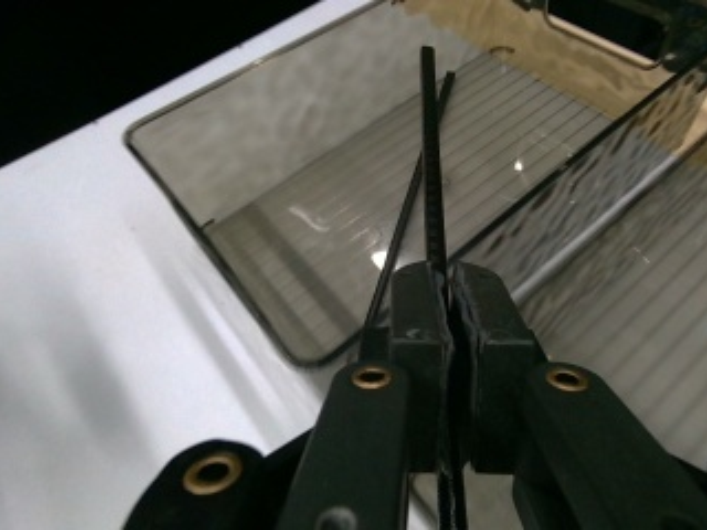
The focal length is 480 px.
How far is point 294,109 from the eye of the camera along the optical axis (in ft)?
0.905

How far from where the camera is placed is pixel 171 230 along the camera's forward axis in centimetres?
29.6

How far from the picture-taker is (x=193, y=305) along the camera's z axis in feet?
0.862

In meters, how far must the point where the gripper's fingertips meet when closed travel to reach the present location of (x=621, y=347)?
0.145

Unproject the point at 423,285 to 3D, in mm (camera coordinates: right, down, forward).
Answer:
(14, 4, 94)

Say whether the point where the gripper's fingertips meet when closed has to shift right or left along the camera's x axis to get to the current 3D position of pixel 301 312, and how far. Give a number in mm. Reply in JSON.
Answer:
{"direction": "left", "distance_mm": 44}

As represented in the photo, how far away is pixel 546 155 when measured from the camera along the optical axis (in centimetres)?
27.7

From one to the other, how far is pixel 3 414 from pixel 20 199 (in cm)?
15.2

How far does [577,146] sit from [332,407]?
0.268 m

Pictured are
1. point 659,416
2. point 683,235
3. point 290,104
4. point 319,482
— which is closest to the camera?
point 319,482

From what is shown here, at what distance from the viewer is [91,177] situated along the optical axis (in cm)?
33.4

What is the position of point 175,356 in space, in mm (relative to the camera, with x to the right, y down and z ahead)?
(-89, 46, 248)

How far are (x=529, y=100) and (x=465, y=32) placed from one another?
66mm

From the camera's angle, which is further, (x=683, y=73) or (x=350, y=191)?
(x=350, y=191)

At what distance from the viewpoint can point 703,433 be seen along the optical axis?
0.183m

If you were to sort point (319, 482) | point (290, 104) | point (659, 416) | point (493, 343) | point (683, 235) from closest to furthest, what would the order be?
point (319, 482) → point (493, 343) → point (659, 416) → point (683, 235) → point (290, 104)

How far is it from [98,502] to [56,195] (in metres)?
0.206

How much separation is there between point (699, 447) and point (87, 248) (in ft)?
1.084

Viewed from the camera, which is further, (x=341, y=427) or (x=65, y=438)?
(x=65, y=438)

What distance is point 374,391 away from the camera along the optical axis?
67mm

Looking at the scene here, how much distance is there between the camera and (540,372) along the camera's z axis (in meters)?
0.070

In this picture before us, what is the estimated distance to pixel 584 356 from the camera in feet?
0.686

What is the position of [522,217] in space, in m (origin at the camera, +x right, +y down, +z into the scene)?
(0.064, -0.018, 0.176)

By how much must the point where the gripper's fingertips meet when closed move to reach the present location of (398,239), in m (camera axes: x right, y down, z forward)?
(0.007, -0.022, 0.150)

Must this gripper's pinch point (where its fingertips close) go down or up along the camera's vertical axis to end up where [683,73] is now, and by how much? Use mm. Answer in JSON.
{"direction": "up", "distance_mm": 92}

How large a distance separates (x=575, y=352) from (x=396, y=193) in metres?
0.131

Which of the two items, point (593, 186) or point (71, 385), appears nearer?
point (593, 186)
